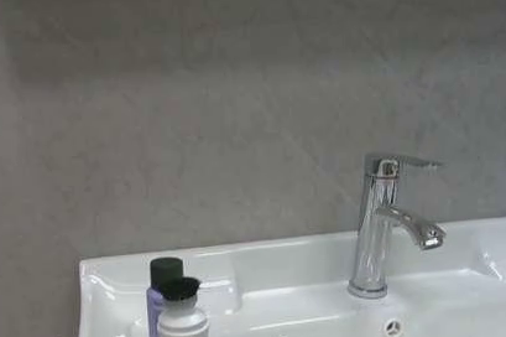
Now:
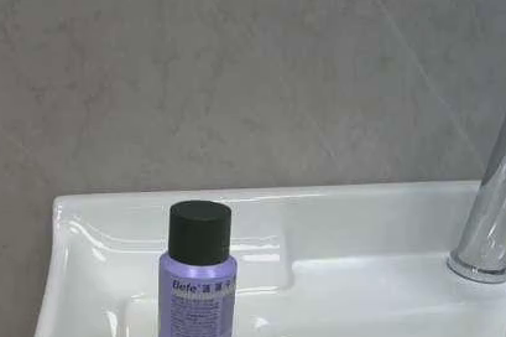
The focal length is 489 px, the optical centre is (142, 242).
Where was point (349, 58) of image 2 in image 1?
[264, 159]
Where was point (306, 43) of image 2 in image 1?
[235, 152]
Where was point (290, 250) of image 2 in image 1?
[239, 286]
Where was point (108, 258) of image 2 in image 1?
[117, 298]
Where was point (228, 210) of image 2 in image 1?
[181, 261]
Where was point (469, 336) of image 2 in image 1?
[358, 334]
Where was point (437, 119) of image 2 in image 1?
[330, 192]
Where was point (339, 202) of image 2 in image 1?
[270, 251]
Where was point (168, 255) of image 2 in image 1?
[151, 288]
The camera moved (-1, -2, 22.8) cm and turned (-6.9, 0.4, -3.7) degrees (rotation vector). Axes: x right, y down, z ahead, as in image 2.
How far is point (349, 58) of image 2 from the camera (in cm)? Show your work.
Match in image 1: (264, 159)
Lens distortion: small
Corrected for the turn = (264, 159) rotated by (6.9, -0.4, 3.7) degrees = (271, 105)
Parallax in x = 271 - 349 = -78 px
Pixels from centre = 271 - 142 = 129 px
Depth = (focal length * move right - pixels from centre * move ahead) / parallax = (489 * (-1) - 129 * 22.8) / (-78) = (-489 - 2941.2) / (-78) = -3430.2 / (-78) = 44.0 cm
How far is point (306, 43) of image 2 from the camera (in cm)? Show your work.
Match in image 1: (235, 152)
Lens distortion: small
Corrected for the turn = (235, 152) rotated by (6.9, -0.4, 3.7) degrees = (242, 96)
Parallax in x = 242 - 306 = -64 px
Pixels from centre = 242 - 142 = 100 px
Depth = (focal length * move right - pixels from centre * move ahead) / parallax = (489 * (-1) - 100 * 22.8) / (-64) = (-489 - 2280) / (-64) = -2769 / (-64) = 43.3 cm
